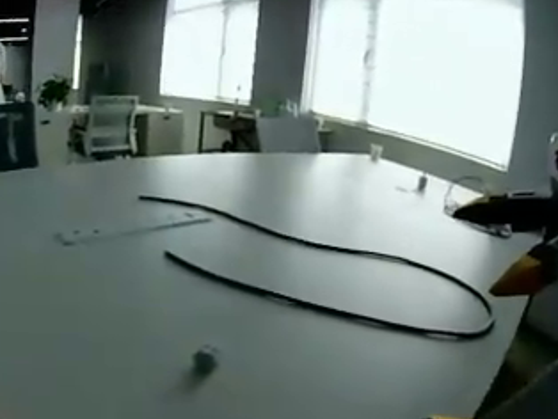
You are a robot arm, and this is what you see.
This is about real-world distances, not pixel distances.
Straight-line distance, pixel (x=425, y=2) to pixel (x=32, y=57): 5.78 m.
Comparing pixel (x=350, y=0) and pixel (x=32, y=57), the more distant object is pixel (x=32, y=57).
The depth of pixel (x=327, y=197) is 1.05 m.
